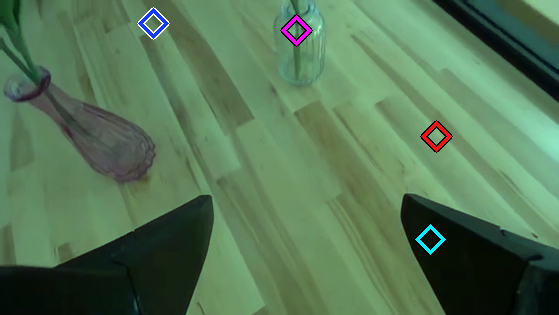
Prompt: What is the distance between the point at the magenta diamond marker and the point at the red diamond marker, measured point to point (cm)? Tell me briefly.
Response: About 20.3cm.

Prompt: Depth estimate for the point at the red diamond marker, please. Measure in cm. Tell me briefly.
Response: Maybe 33.4cm.

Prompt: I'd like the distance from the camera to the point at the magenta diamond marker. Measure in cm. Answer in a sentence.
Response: That's 31.2cm.

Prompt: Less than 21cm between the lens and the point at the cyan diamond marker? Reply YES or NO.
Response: YES

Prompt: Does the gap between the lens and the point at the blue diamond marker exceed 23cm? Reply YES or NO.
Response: YES

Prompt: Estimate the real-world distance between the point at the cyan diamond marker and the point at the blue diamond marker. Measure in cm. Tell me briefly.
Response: Around 50.9cm, point to point.

